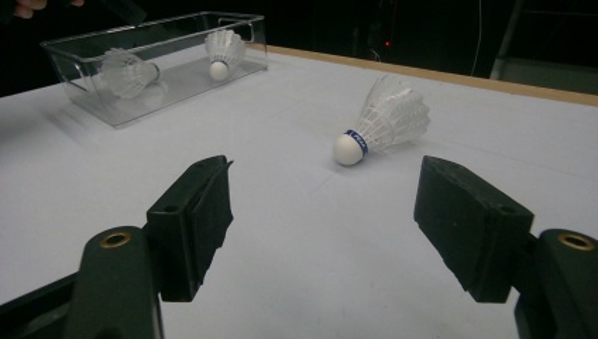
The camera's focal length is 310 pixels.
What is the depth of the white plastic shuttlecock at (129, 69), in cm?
34.0
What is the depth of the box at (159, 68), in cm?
41.2
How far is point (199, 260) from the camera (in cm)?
7.5
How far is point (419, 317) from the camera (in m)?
0.15
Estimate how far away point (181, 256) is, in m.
0.07
